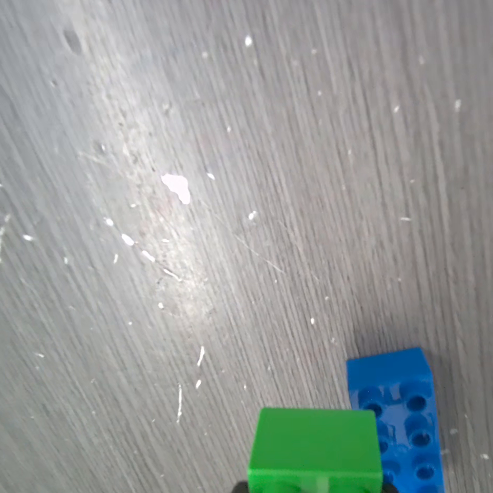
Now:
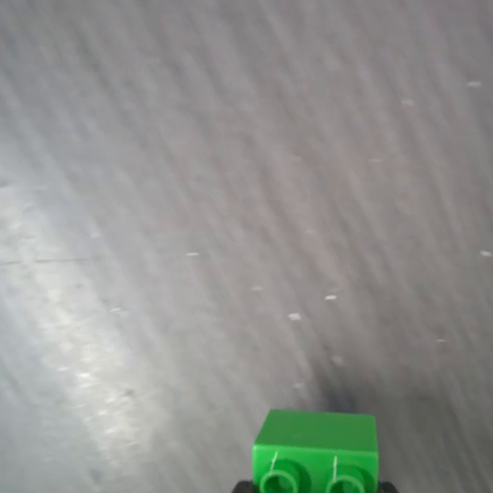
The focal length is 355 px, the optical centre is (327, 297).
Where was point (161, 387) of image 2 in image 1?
out of view
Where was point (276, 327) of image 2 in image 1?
out of view
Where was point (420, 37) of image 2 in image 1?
out of view
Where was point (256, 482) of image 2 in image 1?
on the gripper
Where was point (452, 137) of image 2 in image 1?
out of view
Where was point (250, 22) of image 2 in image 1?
out of view
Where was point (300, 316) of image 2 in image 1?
out of view
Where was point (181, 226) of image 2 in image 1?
out of view
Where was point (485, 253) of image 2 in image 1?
out of view
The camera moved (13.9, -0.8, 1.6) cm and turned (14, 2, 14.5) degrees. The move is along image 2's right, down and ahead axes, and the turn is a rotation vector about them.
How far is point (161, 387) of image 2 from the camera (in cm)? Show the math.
In image 1: out of view, so can't triangulate
Depth ~ 12.4 cm
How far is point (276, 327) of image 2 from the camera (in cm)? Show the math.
In image 1: out of view, so can't triangulate
Depth ~ 12.4 cm
